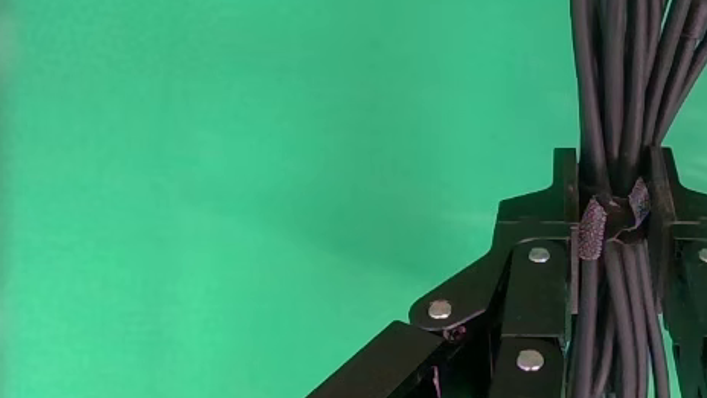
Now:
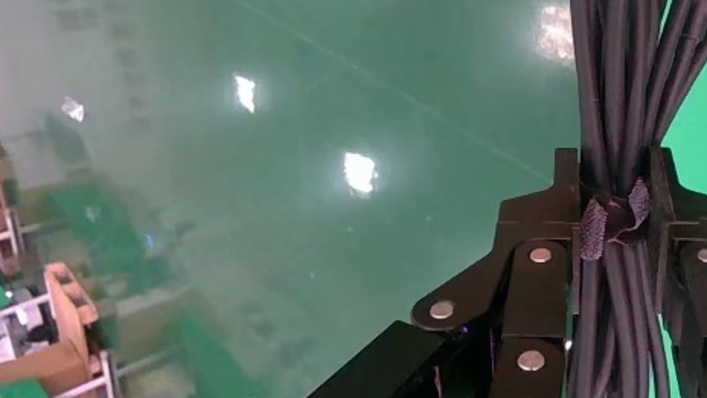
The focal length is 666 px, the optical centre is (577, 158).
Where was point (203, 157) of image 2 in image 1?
out of view
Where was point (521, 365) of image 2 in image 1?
on the gripper
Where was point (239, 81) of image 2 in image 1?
out of view
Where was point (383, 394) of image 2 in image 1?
on the gripper
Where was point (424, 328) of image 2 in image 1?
on the gripper
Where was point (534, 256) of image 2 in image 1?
on the gripper
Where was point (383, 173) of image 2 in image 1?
out of view
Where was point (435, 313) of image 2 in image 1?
on the gripper
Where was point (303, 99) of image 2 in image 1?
out of view
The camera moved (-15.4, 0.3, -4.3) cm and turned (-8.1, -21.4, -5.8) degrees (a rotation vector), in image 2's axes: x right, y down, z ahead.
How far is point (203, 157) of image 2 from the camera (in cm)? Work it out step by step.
Match in image 1: out of view, so can't triangulate
Estimated depth ≈ 83.8 cm
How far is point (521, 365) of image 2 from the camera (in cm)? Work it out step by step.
Match in image 1: it moves with the camera, so can't triangulate
Estimated depth ≈ 9.4 cm
